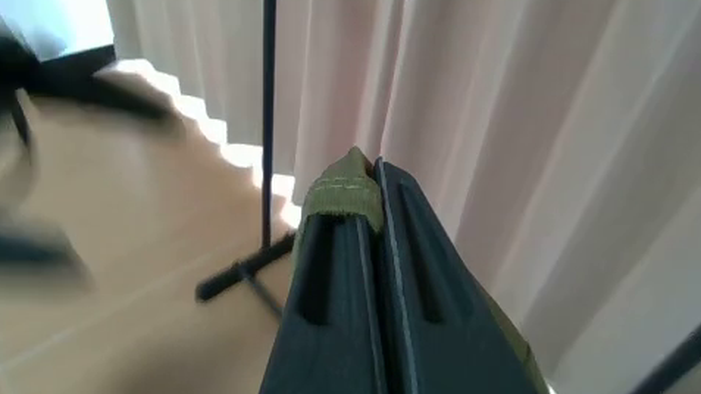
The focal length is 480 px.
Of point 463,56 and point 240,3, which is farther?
point 240,3

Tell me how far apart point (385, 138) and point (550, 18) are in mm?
373

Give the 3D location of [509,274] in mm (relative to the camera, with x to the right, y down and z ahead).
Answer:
(293, 143, 898)

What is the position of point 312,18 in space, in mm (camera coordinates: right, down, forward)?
(-69, -318, 849)

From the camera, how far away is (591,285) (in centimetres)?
78.1

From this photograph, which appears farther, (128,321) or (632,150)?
(128,321)

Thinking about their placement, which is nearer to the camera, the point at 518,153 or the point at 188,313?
the point at 518,153

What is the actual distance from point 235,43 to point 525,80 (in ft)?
2.270

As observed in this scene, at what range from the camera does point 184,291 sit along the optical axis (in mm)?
1070

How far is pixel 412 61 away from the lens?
75.0cm

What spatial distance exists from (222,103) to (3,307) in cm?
69.0

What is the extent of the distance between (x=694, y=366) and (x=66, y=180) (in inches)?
57.64

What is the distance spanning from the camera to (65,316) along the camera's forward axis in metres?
1.011

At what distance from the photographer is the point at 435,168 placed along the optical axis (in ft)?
2.870

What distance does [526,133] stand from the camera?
0.704m

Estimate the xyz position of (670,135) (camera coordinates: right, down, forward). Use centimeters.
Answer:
(39.0, -7.4, 59.4)

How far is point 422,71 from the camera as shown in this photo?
74.6cm

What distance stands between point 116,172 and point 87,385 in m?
0.628

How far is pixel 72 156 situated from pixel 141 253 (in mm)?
470

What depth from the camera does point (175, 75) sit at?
134.6cm

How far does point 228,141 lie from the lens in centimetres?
134.5
